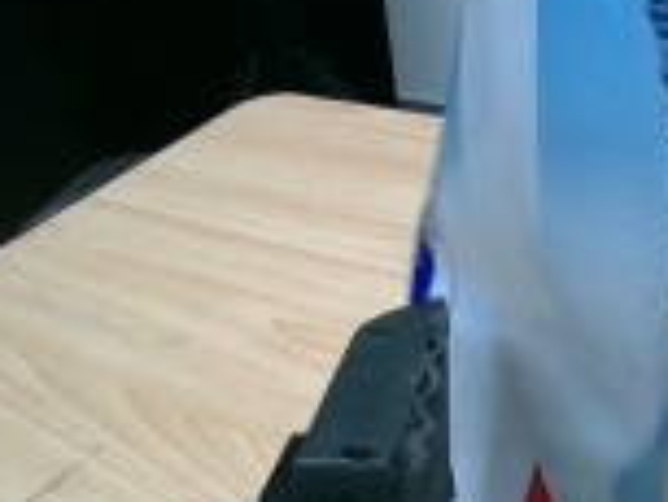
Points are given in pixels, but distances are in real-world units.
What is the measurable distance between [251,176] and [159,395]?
0.542ft

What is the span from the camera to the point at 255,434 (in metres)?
0.325

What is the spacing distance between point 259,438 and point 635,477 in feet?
0.816

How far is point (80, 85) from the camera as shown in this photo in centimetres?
163.2

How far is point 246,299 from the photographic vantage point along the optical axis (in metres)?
0.398

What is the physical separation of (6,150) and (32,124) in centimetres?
5.7

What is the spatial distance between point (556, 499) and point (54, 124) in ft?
5.311

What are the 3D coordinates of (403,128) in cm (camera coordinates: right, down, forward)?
(3.9, -6.4, 50.9)

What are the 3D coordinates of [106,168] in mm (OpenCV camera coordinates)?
(-368, -136, 1722)

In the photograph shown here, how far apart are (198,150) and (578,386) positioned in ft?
1.513

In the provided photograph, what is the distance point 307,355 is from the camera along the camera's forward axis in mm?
358

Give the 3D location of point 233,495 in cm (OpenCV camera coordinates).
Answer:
(-3.0, 7.7, 30.3)

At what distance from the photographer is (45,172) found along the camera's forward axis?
1.642 meters

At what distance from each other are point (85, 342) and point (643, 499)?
1.094 feet

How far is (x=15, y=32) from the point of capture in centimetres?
151.8

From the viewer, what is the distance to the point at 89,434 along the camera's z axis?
344 millimetres

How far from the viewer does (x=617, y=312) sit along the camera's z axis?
0.081 meters

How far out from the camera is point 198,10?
1.749 meters
